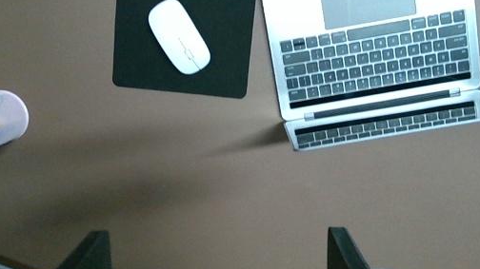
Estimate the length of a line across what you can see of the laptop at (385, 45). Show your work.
Real span ≈ 30.4 cm
Edges: (272, 65), (477, 30)
Span in the image = sqrt((477 - 272)^2 + (65 - 30)^2) = 208 px
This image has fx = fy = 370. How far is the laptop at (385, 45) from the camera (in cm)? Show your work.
Distance = focal length * real span / span in the image = 370 * 30.4 / 208 = 54.1 cm
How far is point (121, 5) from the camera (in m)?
0.550
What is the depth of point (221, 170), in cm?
58.3
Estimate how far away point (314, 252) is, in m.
0.598
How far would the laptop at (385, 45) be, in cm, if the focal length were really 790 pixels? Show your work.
Distance = focal length * real span / span in the image = 790 * 30.4 / 208 = 115.5 cm
